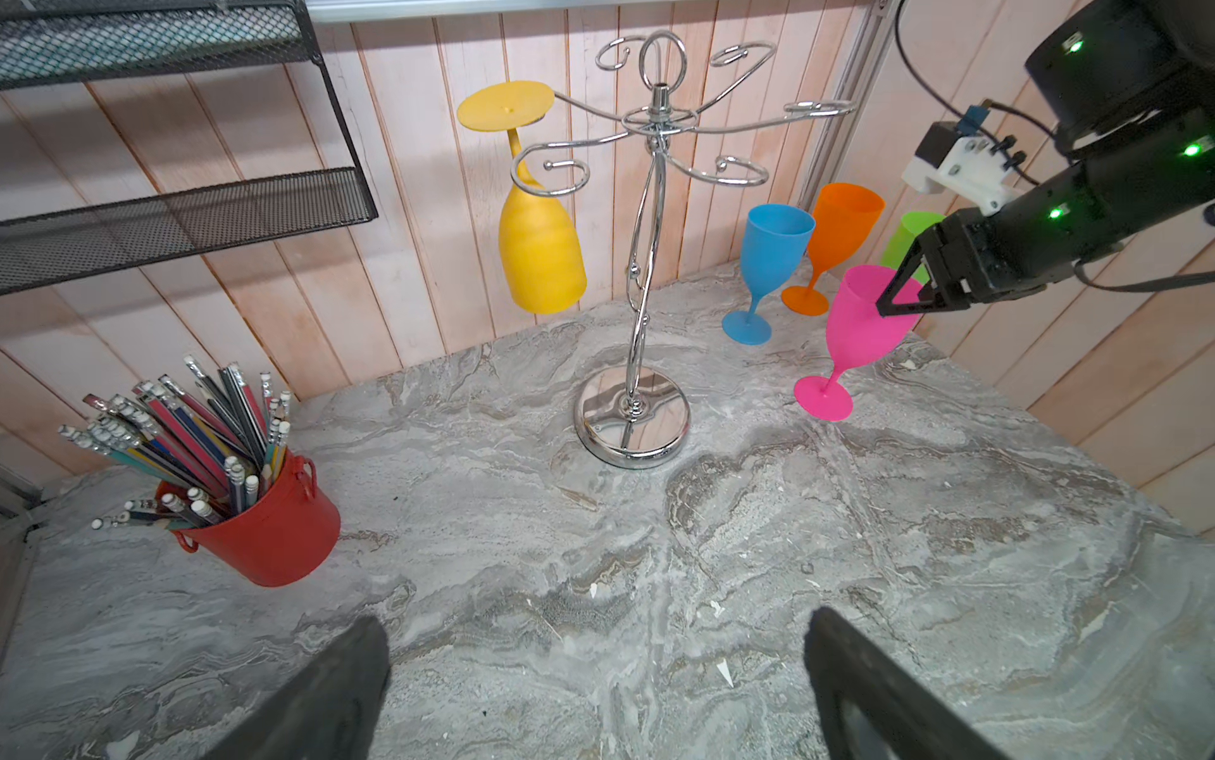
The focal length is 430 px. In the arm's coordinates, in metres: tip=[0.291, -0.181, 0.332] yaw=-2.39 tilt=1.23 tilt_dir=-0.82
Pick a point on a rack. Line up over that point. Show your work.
Rack: at (154, 35)
Going straight down, the gripper lands: below the picture
Error right in the picture ~ -0.259 m
Error up in the picture ~ 0.295 m
Picture right, in the arm's axes = (cos(yaw), sin(yaw)) = (cos(-2.39), sin(-2.39)) = (-0.731, -0.683)
Picture up, in the arm's axes = (-sin(yaw), cos(yaw)) = (0.683, -0.731)
Move = error right * picture right + error up * picture up = -0.259 * (-0.731, -0.683) + 0.295 * (0.683, -0.731) = (0.391, -0.039) m
New position = tip + move = (0.291, -0.181) + (0.391, -0.039) = (0.682, -0.220) m
Length of the move = sqrt(0.391**2 + (-0.039)**2) = 0.393 m
Lined up before moving (within 0.02 m)? 0.393 >= 0.02, so no
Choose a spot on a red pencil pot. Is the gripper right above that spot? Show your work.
Red pencil pot: at (276, 542)
Going straight down, the gripper lands: below the picture
Error right in the picture ~ -0.274 m
Error up in the picture ~ 0.146 m
Picture right, in the arm's axes = (cos(yaw), sin(yaw)) = (cos(-2.39), sin(-2.39)) = (-0.731, -0.683)
Picture up, in the arm's axes = (-sin(yaw), cos(yaw)) = (0.683, -0.731)
Move = error right * picture right + error up * picture up = -0.274 * (-0.731, -0.683) + 0.146 * (0.683, -0.731) = (0.300, 0.080) m
New position = tip + move = (0.291, -0.181) + (0.300, 0.080) = (0.591, -0.101) m
Length of the move = sqrt(0.300**2 + 0.080**2) = 0.310 m
Lined up (within 0.02 m)? 0.310 >= 0.02, so no
